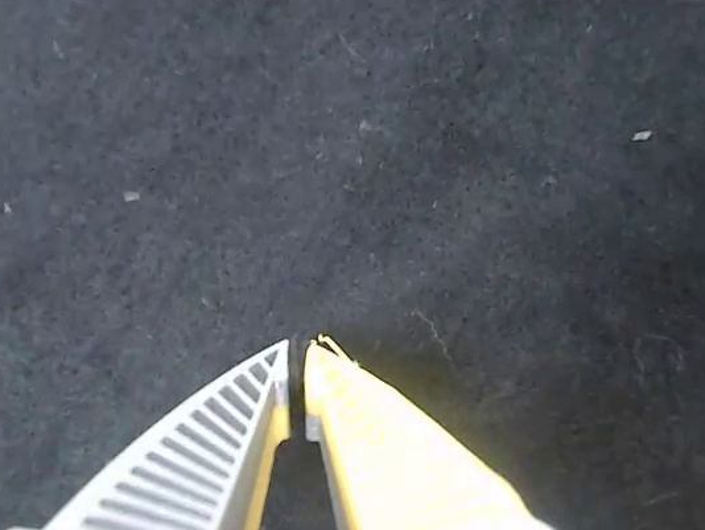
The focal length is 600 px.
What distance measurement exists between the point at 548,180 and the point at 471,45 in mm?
35

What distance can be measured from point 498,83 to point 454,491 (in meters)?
0.093

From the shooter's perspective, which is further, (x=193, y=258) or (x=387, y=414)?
(x=193, y=258)

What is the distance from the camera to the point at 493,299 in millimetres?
138

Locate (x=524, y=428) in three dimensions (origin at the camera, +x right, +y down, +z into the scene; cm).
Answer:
(3.9, 3.7, 13.8)

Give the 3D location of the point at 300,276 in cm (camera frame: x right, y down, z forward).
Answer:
(-1.2, 0.3, 13.5)

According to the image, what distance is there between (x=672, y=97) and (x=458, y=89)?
0.049 metres

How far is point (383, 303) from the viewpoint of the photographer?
136 millimetres

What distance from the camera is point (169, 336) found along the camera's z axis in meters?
0.133

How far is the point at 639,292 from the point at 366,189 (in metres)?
0.067

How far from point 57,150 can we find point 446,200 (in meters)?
0.089

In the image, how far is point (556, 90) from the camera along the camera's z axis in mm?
140

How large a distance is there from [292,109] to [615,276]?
0.272 feet

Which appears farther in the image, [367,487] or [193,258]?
[193,258]

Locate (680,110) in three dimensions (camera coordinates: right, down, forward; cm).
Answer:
(7.5, -3.5, 14.2)

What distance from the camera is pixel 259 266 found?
5.31 inches

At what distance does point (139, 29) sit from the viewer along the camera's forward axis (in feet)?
0.444

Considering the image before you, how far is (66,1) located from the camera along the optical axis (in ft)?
0.442

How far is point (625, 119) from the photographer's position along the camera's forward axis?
0.141 meters

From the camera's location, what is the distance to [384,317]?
136mm

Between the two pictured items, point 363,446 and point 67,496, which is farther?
point 67,496
